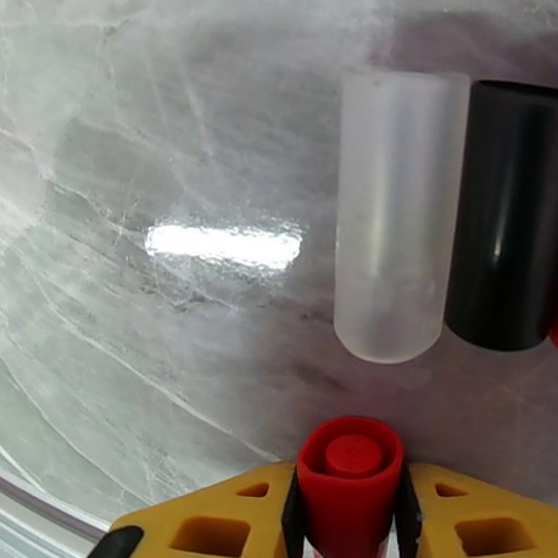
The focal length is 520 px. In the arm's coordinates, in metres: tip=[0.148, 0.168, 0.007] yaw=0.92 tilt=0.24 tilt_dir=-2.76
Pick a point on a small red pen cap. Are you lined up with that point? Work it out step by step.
Small red pen cap: at (350, 491)
Going straight down, the gripper lands at: (361, 479)
Gap right in the image ≈ 0.001 m
Gap up in the image ≈ 0.011 m (measured parallel to the ground, though from here the point appears below the landing spot)
Image right, in the arm's axes = (cos(yaw), sin(yaw)) = (cos(0.92), sin(0.92)) = (0.606, 0.796)
Image up, in the arm's axes = (-sin(yaw), cos(yaw)) = (-0.796, 0.606)
Move = gap right × image right + gap up × image up = 0.001 × (0.606, 0.796) + 0.011 × (-0.796, 0.606) = (-0.008, 0.007) m
Target = tip + move = (0.148, 0.168) + (-0.008, 0.007) = (0.140, 0.175) m
Distance to move = √((-0.008)² + 0.007²) = 0.011 m
Lined up (within 0.02 m)? 0.011 < 0.02, so yes
